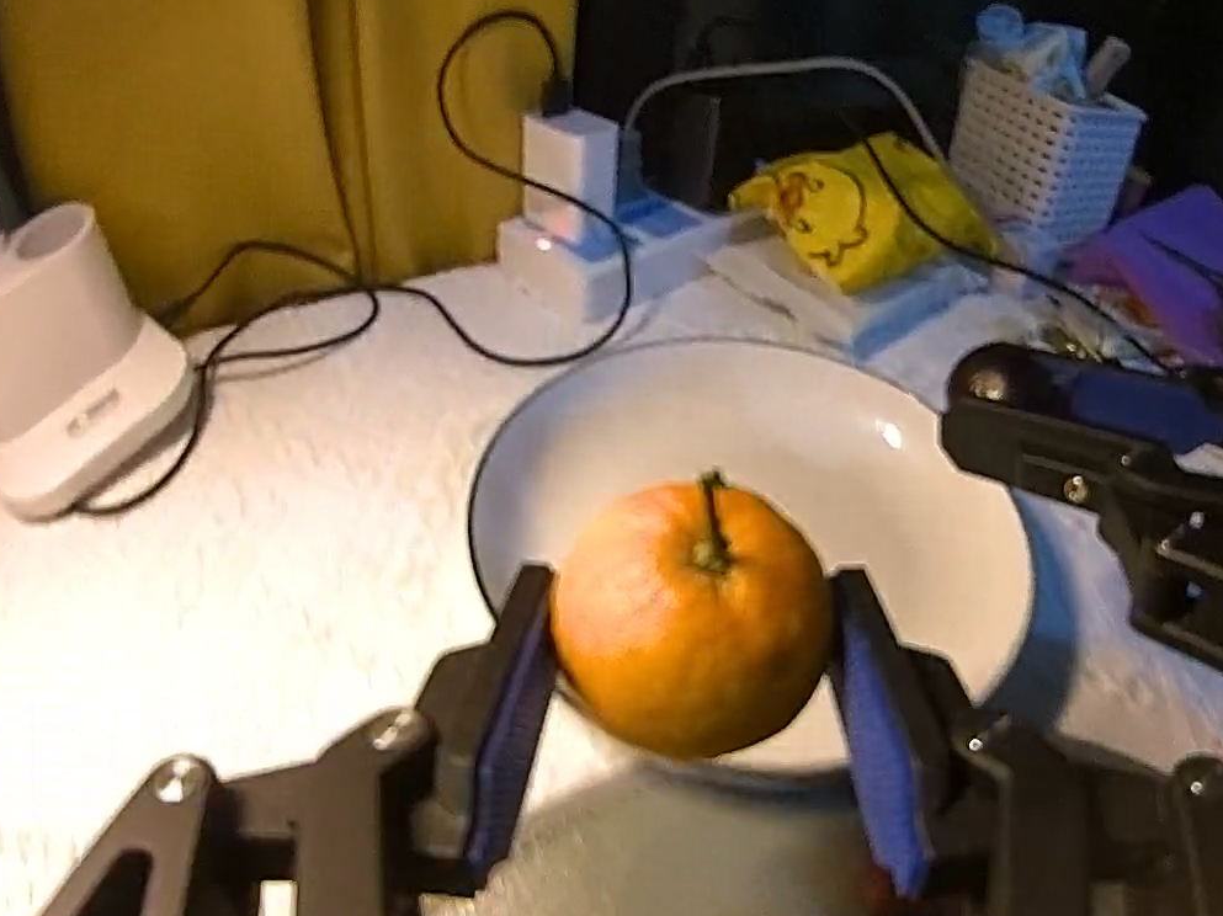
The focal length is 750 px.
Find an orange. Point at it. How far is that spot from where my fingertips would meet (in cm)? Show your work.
Where the fingertips would meet: pixel (686, 597), depth ≈ 13.1 cm
Orange: pixel (694, 629), depth ≈ 9.1 cm
Forward = object depth - fingertip depth = 9.1 - 13.1 = -4.0 cm
Right of the fingertips ≈ 0.1 cm
Down from the fingertips ≈ -0.6 cm
Distance = sqrt(forward^2 + right^2 + down^2) = sqrt((-4.0)^2 + 0.1^2 + (-0.6)^2) = 4.0 cm
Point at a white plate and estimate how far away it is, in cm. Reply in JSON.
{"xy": [792, 420], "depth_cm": 28.9}
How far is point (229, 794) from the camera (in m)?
0.066
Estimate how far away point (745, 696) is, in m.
0.091
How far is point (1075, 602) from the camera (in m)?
0.245
